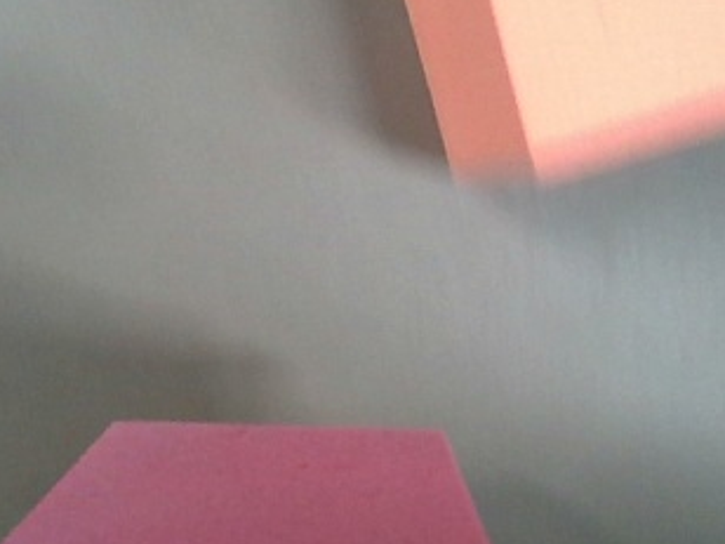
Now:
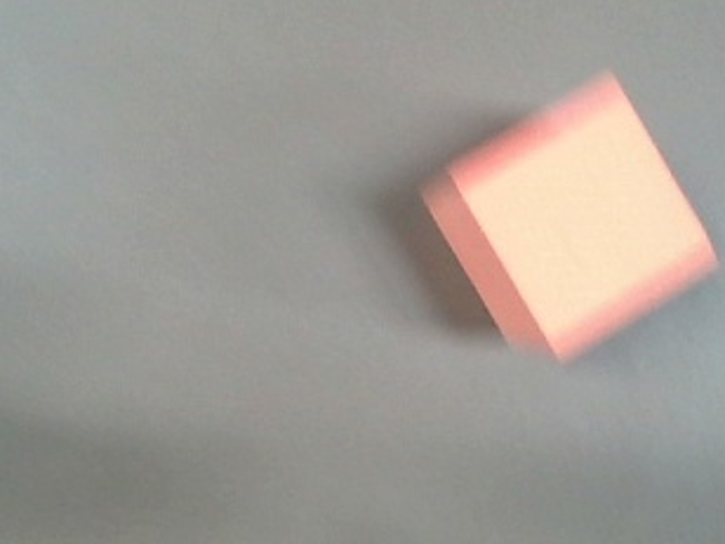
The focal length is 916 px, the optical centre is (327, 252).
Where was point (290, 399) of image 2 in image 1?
[124, 169]
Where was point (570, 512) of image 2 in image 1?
[472, 427]
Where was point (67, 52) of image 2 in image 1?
out of view
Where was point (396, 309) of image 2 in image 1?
[309, 83]
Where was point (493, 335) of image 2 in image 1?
[434, 157]
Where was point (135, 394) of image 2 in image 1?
out of view
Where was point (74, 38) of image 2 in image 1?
out of view
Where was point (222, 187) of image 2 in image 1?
out of view
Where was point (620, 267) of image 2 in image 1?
[668, 56]
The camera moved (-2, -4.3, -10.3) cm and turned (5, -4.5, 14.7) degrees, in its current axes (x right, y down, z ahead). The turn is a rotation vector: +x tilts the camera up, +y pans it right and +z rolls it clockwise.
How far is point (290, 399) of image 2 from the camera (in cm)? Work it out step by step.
In image 1: (124, 169)
Lens distortion: small
Without the rotation = (124, 169) rotated by (-5, 4.5, -14.7) degrees = (194, 293)
Parallax in y = 293 - 399 = -106 px
Pixels from centre = 293 - 252 = 41 px
Depth = (focal length * move down - pixels from centre * move ahead) / parallax = (916 * (-4.3) - 41 * (-10.3)) / (-106) = (-3938.8 - (-422.3)) / (-106) = -3516.5 / (-106) = 33.2 cm
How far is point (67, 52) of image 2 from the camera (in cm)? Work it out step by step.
In image 1: out of view, so can't triangulate
Depth ~ 32.9 cm
